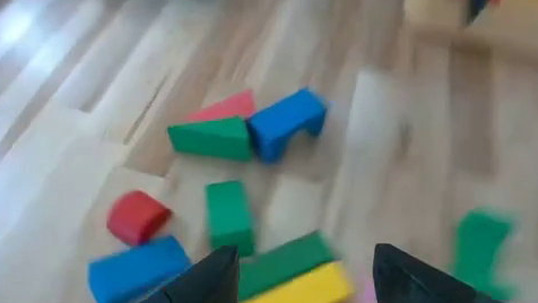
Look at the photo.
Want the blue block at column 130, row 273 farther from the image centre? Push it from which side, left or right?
Right
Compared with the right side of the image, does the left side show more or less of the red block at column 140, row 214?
More
